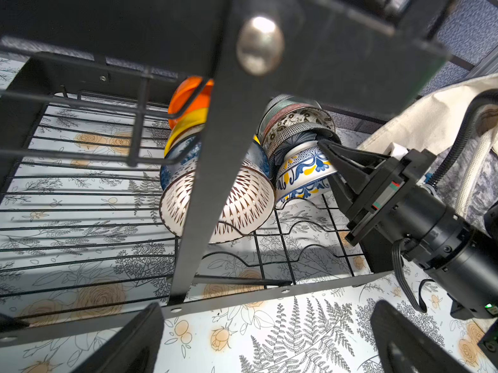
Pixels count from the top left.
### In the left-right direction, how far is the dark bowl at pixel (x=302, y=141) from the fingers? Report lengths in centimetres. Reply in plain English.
5 centimetres right to line up with the dark bowl at pixel (x=302, y=141).

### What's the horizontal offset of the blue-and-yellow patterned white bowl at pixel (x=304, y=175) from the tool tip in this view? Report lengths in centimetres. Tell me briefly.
Just about 4 centimetres right.

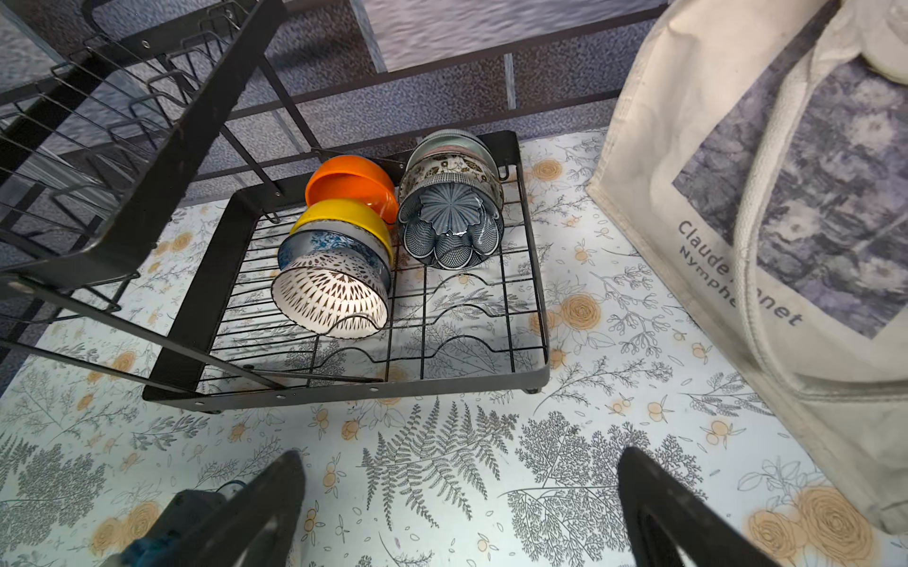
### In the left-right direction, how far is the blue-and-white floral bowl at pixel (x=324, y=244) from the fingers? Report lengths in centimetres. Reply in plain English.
13 centimetres left to line up with the blue-and-white floral bowl at pixel (x=324, y=244).

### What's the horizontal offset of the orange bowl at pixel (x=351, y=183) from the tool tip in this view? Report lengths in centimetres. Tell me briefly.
Just about 13 centimetres left.

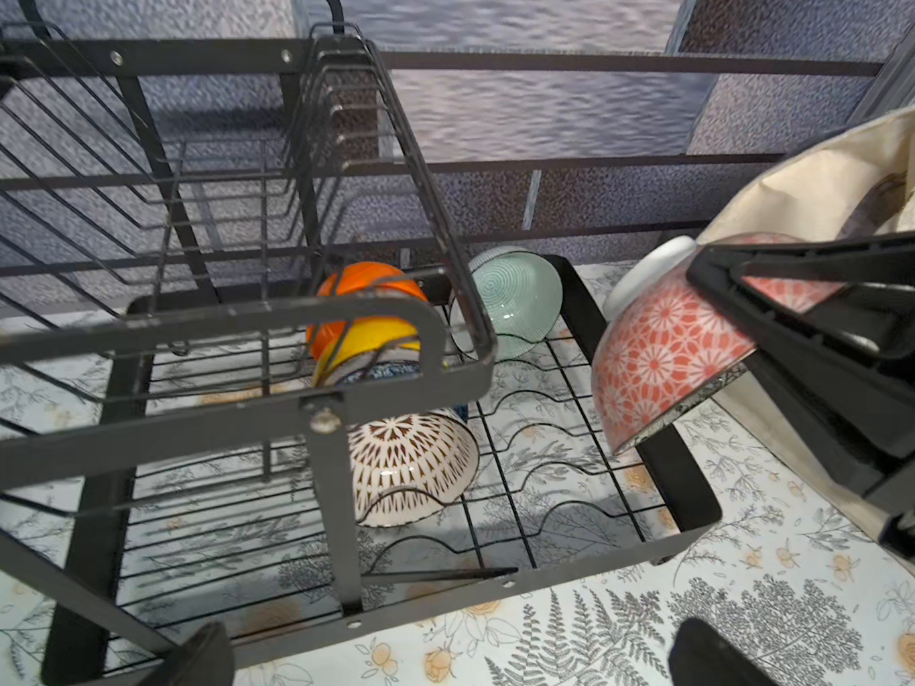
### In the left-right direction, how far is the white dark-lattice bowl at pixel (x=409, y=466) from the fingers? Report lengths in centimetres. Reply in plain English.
3 centimetres left to line up with the white dark-lattice bowl at pixel (x=409, y=466).

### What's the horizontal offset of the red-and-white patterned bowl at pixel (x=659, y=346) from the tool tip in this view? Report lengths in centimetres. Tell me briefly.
Just about 7 centimetres right.

